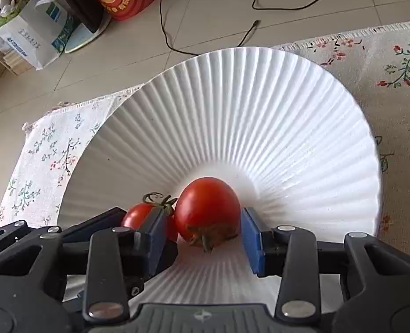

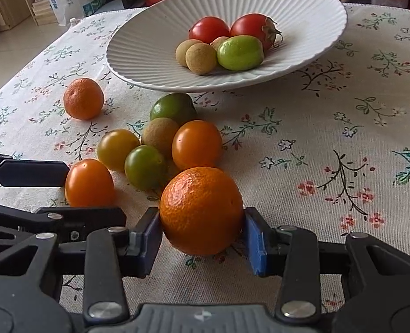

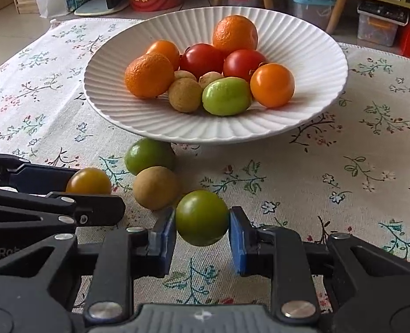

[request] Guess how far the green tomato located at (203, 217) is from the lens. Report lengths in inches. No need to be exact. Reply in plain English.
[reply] 5 inches from the camera.
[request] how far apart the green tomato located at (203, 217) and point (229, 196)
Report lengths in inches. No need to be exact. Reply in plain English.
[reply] Approximately 3 inches.
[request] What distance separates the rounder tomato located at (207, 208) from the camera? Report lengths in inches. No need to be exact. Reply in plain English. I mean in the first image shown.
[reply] About 6 inches from the camera.
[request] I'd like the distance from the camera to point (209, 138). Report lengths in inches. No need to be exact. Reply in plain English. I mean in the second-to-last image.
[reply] About 7 inches.
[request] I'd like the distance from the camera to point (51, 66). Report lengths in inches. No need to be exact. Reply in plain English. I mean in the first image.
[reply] The depth is 53 inches.
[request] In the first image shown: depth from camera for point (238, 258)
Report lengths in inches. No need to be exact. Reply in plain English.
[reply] 7 inches or so.
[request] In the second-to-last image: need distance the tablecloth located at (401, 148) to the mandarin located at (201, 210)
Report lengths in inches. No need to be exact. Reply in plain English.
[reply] roughly 6 inches
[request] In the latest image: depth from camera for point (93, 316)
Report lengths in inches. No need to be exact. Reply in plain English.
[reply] About 2 inches.
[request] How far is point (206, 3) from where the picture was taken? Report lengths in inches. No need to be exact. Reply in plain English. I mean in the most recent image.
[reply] Roughly 47 inches.
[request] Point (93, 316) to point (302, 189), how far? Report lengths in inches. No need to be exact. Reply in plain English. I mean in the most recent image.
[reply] That's roughly 6 inches.
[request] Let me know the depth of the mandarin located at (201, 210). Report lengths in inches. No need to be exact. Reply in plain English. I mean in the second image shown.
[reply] Roughly 5 inches.
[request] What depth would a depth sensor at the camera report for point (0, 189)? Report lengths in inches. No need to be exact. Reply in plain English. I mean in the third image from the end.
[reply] It's about 42 inches away.
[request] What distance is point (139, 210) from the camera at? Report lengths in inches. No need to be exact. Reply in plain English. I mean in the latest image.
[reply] The camera is 8 inches from point (139, 210).
